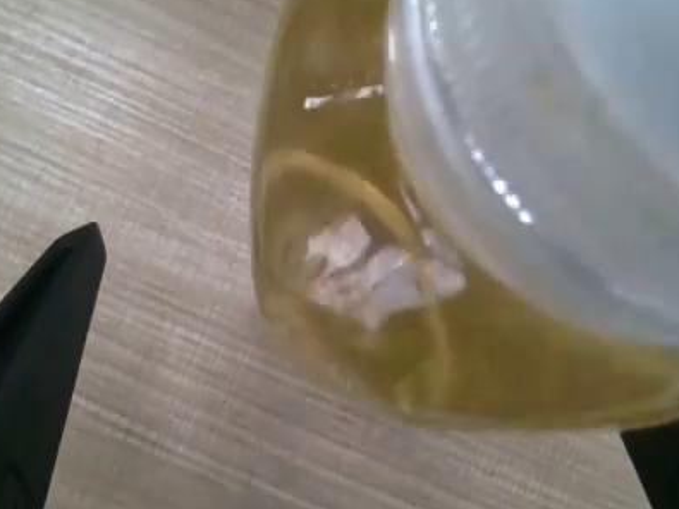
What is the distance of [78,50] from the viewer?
0.196 m

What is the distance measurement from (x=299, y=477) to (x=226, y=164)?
10.9 centimetres

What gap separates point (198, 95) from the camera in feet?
0.650

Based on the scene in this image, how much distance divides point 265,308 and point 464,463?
0.274 ft

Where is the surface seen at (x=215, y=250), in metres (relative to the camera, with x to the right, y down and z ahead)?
(-0.043, -0.001, 0.191)

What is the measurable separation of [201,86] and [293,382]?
109mm

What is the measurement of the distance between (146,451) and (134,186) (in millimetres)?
90

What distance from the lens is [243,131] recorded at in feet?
0.647

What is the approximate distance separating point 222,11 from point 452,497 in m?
0.188

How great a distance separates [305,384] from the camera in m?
0.188

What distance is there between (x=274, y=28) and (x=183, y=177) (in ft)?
0.211

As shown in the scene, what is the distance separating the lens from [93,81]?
0.638 feet

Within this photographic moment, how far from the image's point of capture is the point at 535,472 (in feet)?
0.632

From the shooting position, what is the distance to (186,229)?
0.191 metres

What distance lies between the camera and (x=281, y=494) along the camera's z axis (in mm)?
182

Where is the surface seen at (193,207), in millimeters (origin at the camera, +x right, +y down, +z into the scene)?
(-51, -16, 192)

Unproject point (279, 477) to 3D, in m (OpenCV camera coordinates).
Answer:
(-0.020, 0.073, 0.182)

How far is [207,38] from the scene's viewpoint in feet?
0.661
